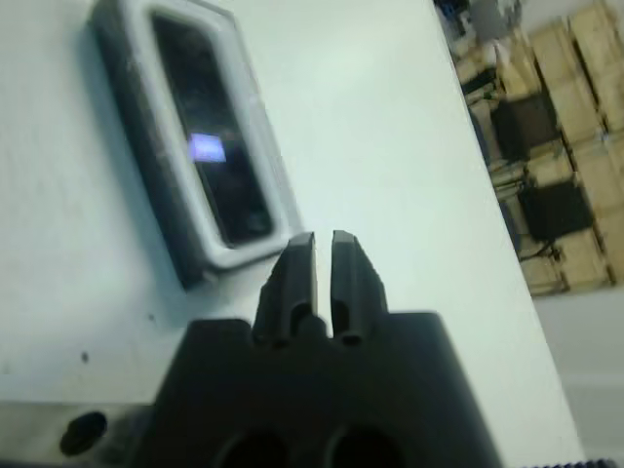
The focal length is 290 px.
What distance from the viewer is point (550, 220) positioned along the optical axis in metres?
2.328

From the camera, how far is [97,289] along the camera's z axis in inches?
4.10

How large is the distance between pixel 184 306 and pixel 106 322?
0.027m

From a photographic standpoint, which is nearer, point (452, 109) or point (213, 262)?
point (213, 262)

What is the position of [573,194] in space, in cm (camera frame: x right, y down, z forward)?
(194.7, -43.2, 221.0)

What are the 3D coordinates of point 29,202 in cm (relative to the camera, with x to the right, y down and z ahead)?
(-9.9, -1.6, 9.5)

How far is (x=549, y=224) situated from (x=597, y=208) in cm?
37.3

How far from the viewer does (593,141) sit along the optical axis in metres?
2.217

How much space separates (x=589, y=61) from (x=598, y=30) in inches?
9.15

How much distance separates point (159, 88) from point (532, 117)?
297.0 centimetres

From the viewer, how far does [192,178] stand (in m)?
0.114

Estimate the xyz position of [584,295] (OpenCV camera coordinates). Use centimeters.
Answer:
(220.2, 38.3, 239.2)

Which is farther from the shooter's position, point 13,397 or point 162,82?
point 162,82

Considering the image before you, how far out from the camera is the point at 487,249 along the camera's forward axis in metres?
0.456

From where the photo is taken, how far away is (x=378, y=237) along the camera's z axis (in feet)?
0.801

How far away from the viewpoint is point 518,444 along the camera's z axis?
0.323 meters

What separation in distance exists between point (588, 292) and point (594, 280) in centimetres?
10.7

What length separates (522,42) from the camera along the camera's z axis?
2.381 meters

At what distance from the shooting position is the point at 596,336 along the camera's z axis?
2.360 m

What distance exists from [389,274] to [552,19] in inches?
129.32

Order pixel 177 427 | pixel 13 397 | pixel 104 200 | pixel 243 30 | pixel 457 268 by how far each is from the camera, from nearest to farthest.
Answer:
pixel 177 427, pixel 13 397, pixel 104 200, pixel 243 30, pixel 457 268

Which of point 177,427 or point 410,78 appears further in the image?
point 410,78

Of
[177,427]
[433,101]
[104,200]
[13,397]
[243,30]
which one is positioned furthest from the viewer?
[433,101]
